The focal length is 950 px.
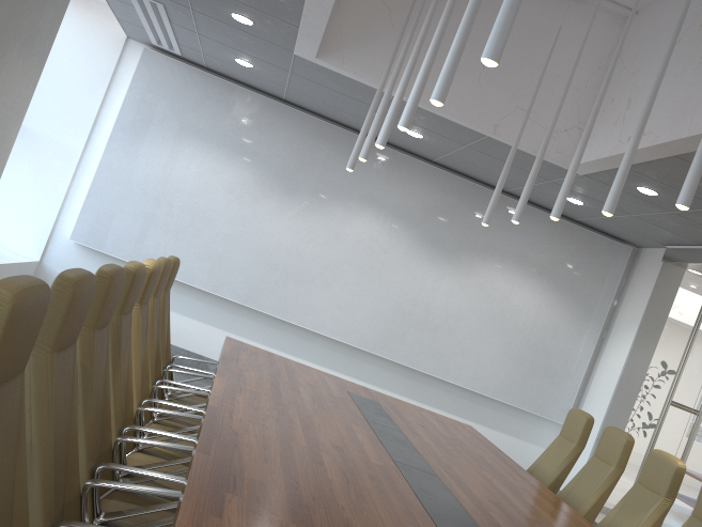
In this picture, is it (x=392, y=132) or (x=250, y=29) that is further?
(x=392, y=132)

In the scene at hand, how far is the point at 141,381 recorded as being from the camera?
18.8 ft

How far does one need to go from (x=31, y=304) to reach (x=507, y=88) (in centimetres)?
713

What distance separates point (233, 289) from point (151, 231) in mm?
1196

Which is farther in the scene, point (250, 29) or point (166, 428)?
point (250, 29)

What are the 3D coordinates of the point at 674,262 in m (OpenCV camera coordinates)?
(3.82, -0.01, 11.02)

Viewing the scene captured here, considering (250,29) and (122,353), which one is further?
(250,29)

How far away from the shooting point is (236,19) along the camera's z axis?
838 centimetres

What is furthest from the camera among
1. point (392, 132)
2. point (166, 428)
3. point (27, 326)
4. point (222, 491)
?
point (392, 132)

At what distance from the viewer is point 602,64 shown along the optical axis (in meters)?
9.00

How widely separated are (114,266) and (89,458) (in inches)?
30.9

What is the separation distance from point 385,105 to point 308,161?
4.33 metres

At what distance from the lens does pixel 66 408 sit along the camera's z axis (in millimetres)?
3323

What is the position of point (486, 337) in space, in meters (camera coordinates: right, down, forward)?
(1.73, 0.94, 11.99)

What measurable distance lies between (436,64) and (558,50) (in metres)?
1.19

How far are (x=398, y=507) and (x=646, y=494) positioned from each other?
107 inches

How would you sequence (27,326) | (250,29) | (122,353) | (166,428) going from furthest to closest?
(250,29) → (166,428) → (122,353) → (27,326)

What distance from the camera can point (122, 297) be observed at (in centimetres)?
464

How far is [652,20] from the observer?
8229 millimetres

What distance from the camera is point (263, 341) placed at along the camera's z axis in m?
11.9

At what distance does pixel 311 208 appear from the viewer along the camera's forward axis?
11729mm

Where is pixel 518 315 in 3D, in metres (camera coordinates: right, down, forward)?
(2.15, 0.67, 12.03)

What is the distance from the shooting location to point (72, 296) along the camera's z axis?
3.05m
